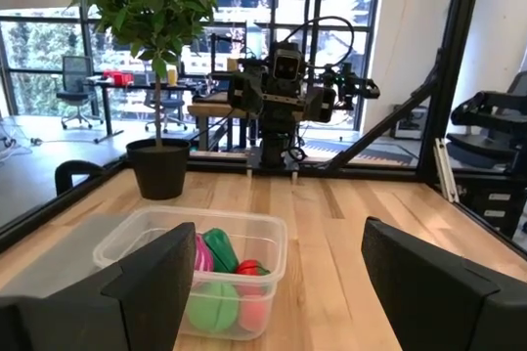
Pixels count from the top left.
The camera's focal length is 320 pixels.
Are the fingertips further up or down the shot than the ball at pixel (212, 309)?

In the shot, the fingertips appear further up.

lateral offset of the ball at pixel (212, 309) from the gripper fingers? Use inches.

Maybe 1.6 in left.

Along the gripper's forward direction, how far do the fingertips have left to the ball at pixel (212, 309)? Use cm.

About 12.5 cm along the axis.

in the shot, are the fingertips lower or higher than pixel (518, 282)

In the shot, the fingertips appear higher than pixel (518, 282).

